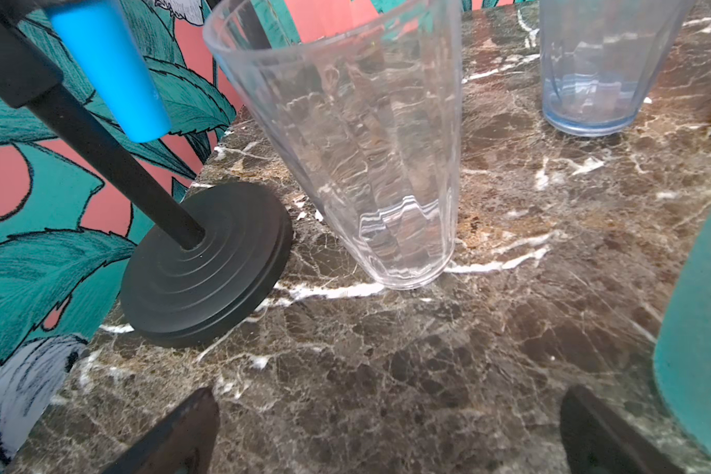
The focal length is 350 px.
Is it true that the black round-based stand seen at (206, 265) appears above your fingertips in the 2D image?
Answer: Yes.
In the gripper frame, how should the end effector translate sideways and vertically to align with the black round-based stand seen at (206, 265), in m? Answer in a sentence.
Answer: Go 0.108 metres to the left and 0.040 metres down.
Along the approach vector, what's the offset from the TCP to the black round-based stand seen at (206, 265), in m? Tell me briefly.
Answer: Approx. 0.117 metres.
